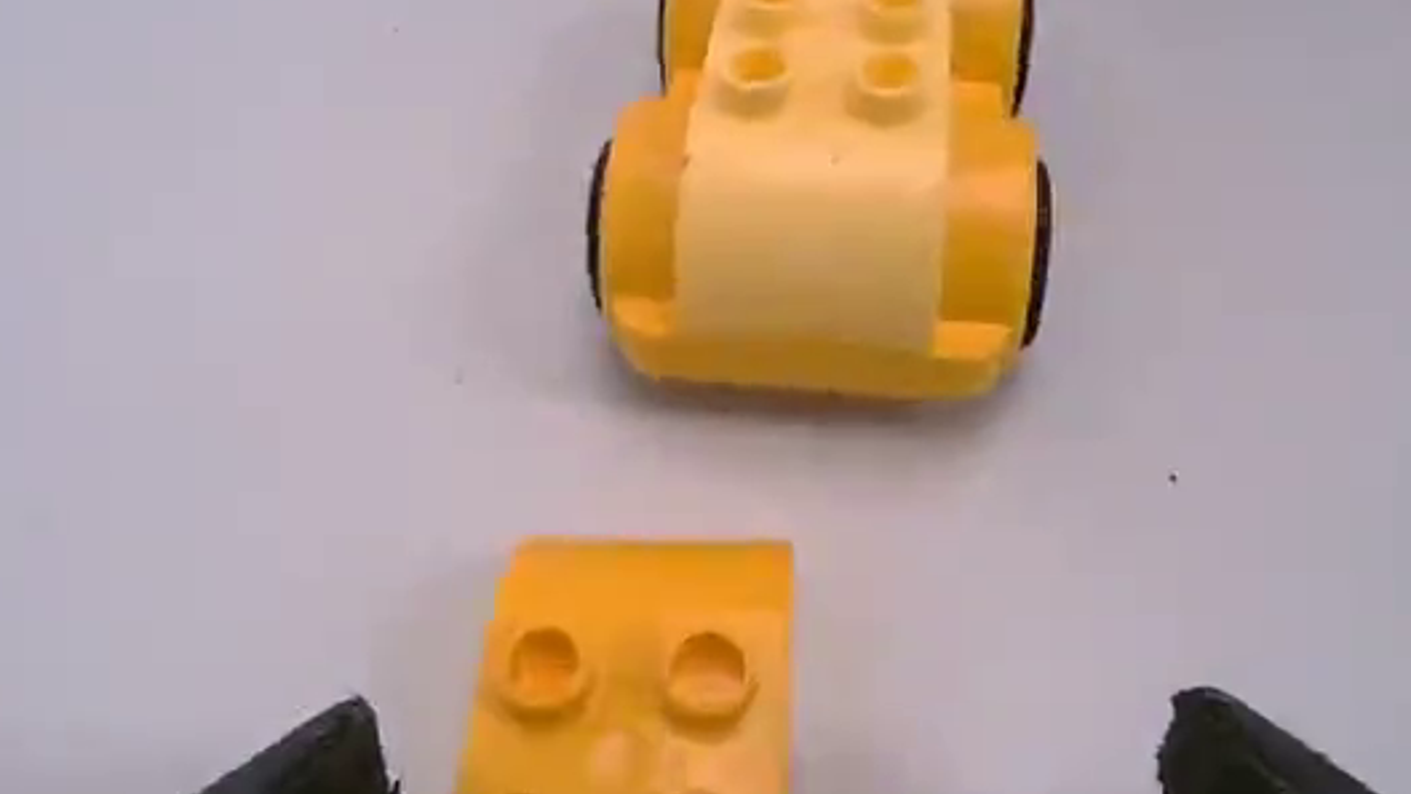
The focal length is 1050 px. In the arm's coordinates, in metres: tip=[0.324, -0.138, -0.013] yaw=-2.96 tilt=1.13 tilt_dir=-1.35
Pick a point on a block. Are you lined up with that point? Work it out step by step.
Block: pixel (610, 765)
Where the gripper would land if it went straight down: (782, 768)
Offset right in the picture ≈ -0.016 m
Offset up in the picture ≈ 0.001 m
Picture right, in the arm's axes = (cos(yaw), sin(yaw)) = (cos(-2.96), sin(-2.96)) = (-0.984, -0.181)
Picture up, in the arm's axes = (-sin(yaw), cos(yaw)) = (0.181, -0.984)
Move = offset right · picture right + offset up · picture up = -0.016 · (-0.984, -0.181) + 0.001 · (0.181, -0.984) = (0.016, 0.002) m
Target = tip + move = (0.324, -0.138) + (0.016, 0.002) = (0.340, -0.136) m
Distance to move = √(0.016² + 0.002²) = 0.016 m
Lined up (within 0.02 m)? 0.016 < 0.02, so yes
